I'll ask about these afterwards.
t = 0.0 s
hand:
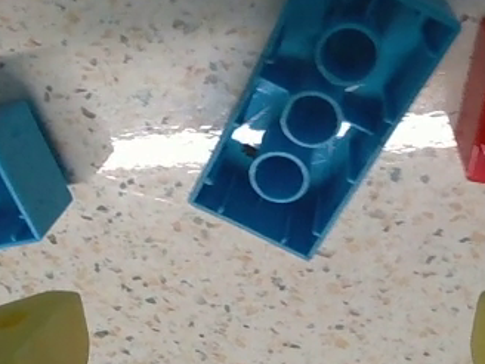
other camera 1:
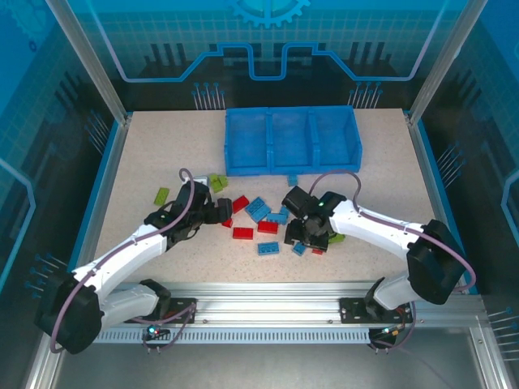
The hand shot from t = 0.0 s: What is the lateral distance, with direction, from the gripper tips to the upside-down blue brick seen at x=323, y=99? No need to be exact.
1 cm right
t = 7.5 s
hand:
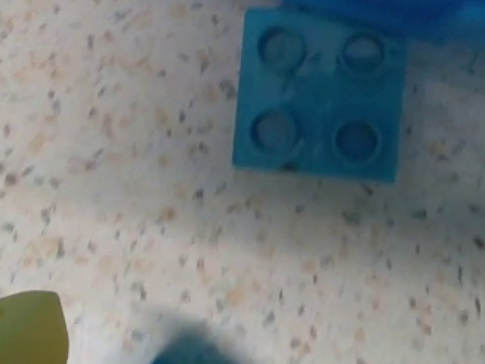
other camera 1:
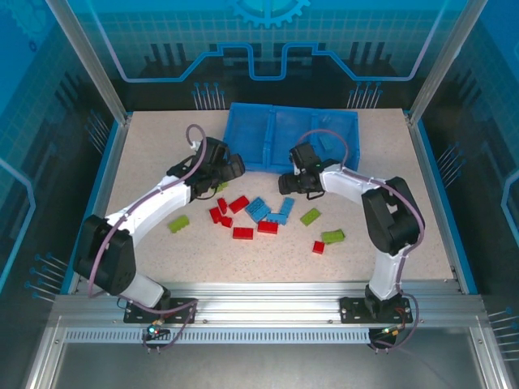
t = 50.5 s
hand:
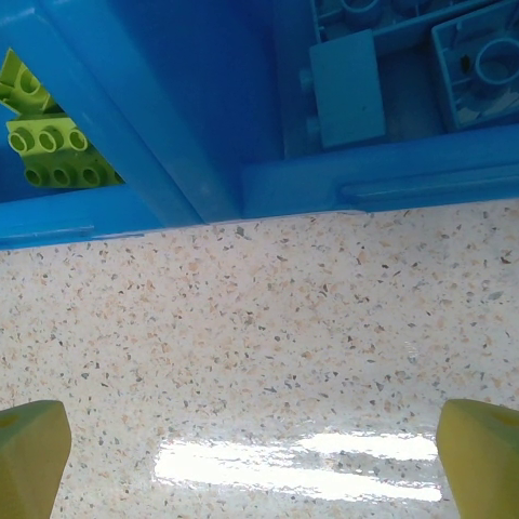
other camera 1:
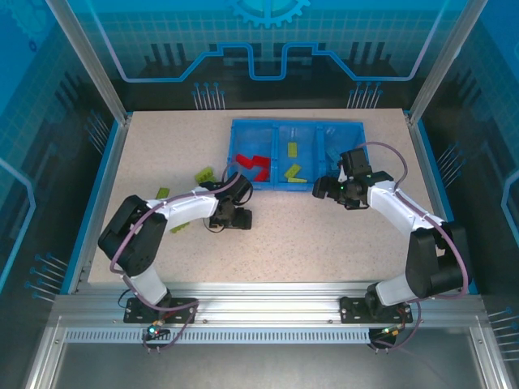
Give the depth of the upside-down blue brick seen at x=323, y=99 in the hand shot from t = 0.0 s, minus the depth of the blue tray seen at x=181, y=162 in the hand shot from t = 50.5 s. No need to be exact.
3 cm
